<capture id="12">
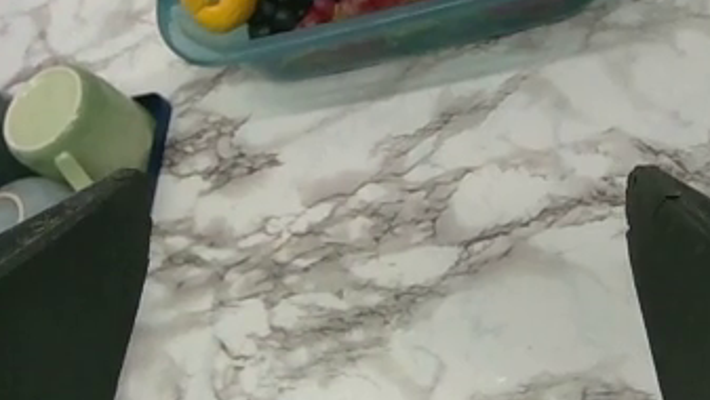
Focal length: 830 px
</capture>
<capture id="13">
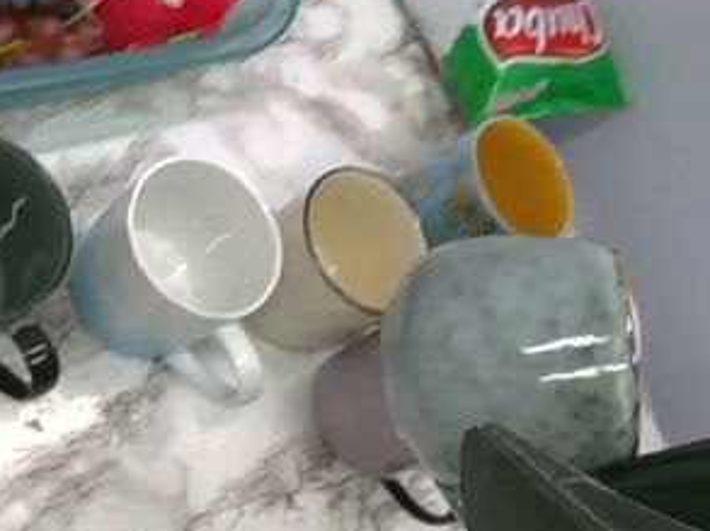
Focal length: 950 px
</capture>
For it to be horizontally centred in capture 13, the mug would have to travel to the right.
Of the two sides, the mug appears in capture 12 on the left.
